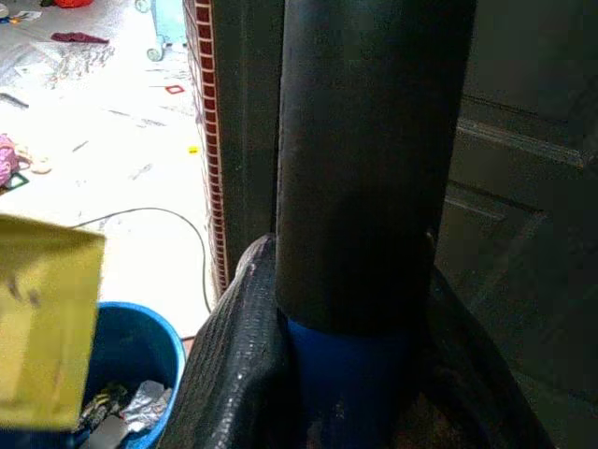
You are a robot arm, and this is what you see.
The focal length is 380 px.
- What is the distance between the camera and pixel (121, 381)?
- 29.5 inches
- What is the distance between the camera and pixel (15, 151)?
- 46.5 inches
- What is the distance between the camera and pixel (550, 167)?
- 17.3 inches
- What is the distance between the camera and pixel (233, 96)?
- 20.3 inches
